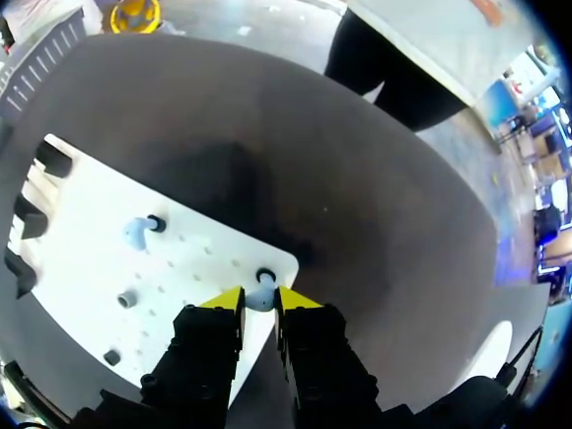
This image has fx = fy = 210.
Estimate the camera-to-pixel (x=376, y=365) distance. about 5.5 in
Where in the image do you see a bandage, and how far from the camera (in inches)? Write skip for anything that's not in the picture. skip
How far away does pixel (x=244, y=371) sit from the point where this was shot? about 4.5 in
